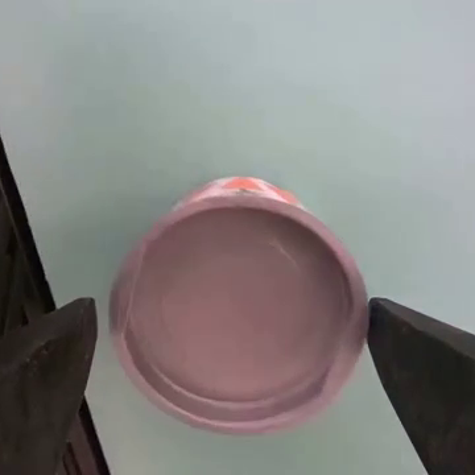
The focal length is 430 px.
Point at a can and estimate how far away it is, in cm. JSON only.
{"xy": [238, 313], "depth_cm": 10.9}
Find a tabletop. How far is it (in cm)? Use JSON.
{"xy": [401, 119], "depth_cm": 14.3}
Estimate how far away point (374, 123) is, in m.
0.14
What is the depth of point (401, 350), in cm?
9.0
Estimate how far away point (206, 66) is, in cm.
14.3
